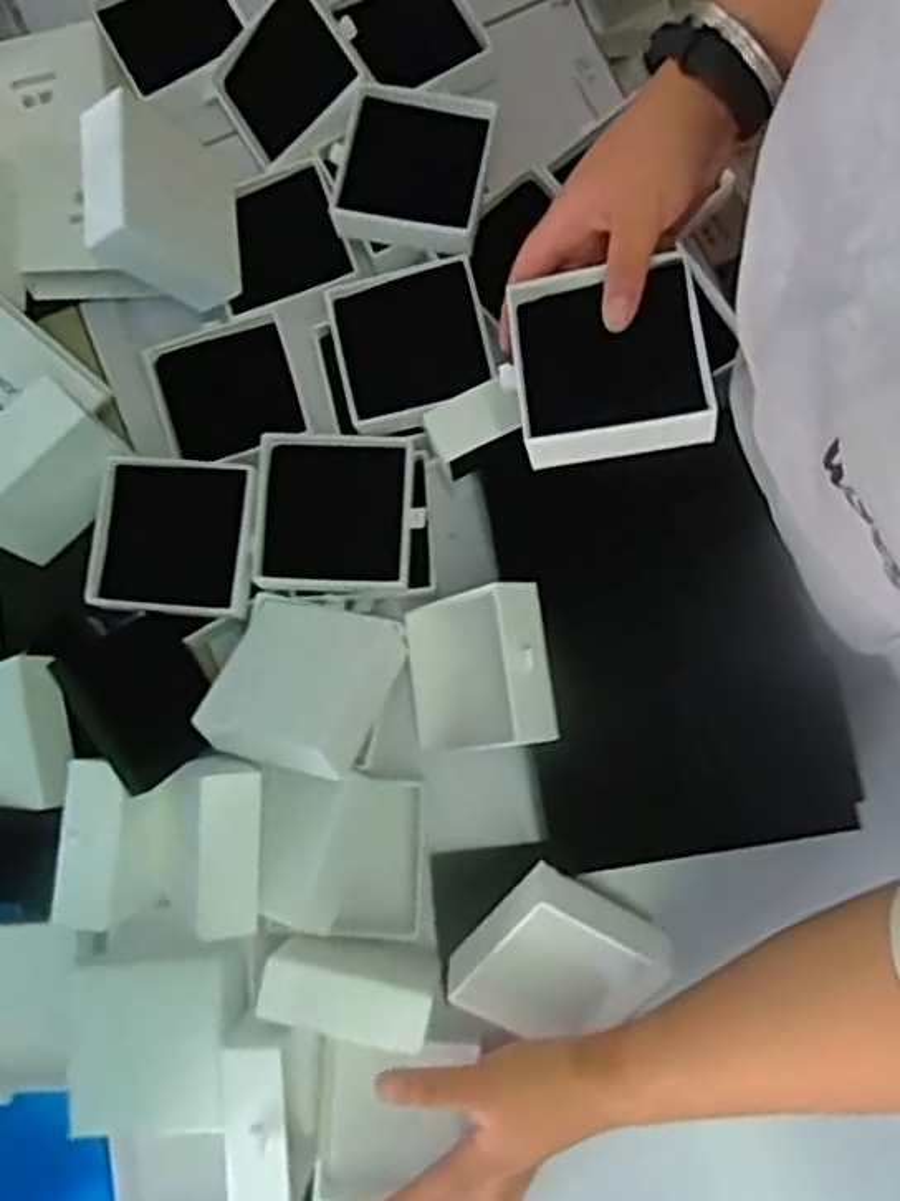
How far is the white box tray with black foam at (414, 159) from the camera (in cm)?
59.0
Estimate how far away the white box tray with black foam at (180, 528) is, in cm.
55.2
